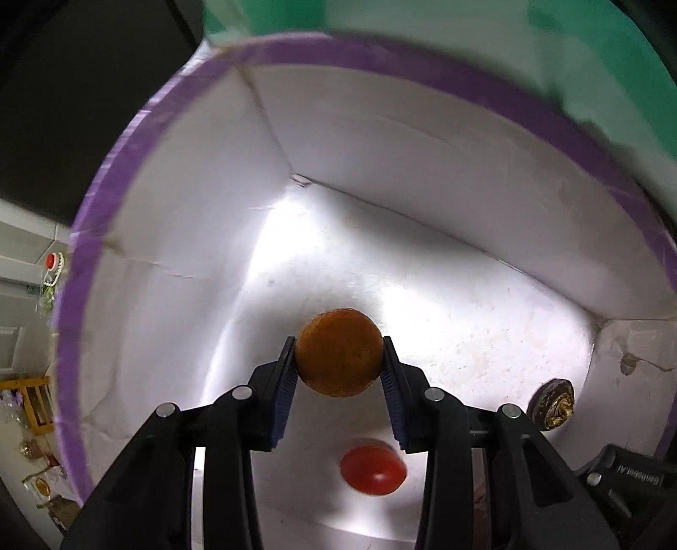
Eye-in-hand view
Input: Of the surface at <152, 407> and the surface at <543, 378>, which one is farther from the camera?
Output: The surface at <543, 378>
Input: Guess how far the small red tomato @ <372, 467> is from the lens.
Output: Approximately 12.2 cm
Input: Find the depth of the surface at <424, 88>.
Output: Approximately 6.5 cm
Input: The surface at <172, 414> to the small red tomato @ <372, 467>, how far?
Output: Approximately 11.5 cm
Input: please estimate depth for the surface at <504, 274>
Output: Approximately 15.6 cm
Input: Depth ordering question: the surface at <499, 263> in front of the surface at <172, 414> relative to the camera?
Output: No
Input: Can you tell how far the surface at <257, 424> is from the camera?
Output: Approximately 6.6 cm
